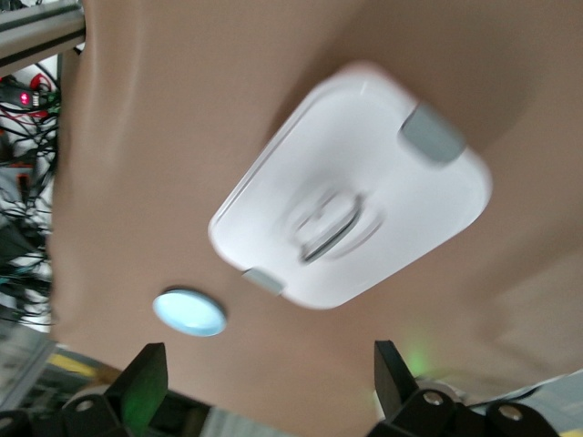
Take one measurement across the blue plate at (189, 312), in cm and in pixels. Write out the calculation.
Physical span ≈ 18.2 cm
Edges: (158, 296), (223, 328)
Span in pixels = √((223 − 158)² + (328 − 296)²) = 72 px
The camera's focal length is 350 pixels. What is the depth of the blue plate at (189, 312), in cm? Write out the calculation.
Distance from the camera = focal length × physical span ÷ span in pixels = 350 × 18.2 ÷ 72 = 88.5 cm
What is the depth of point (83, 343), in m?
1.145
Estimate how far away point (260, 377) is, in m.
1.062
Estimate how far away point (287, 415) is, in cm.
121.6
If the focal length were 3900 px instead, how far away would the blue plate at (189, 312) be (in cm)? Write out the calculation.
Distance from the camera = focal length × physical span ÷ span in pixels = 3900 × 18.2 ÷ 72 = 985.8 cm
